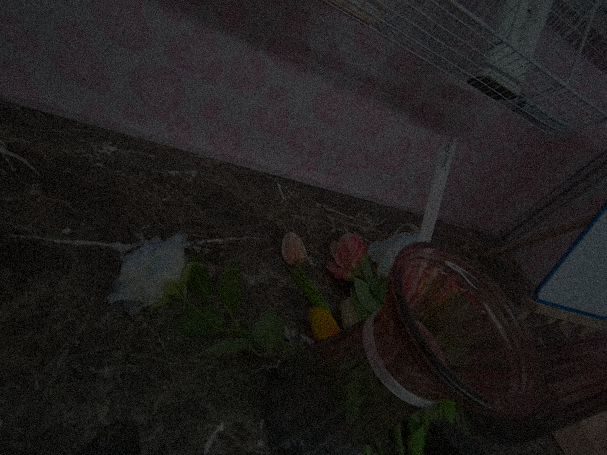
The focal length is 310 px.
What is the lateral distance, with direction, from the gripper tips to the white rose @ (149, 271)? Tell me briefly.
Maybe 0.126 m left.

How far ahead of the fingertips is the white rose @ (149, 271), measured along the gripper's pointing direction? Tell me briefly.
Looks like 0.194 m.

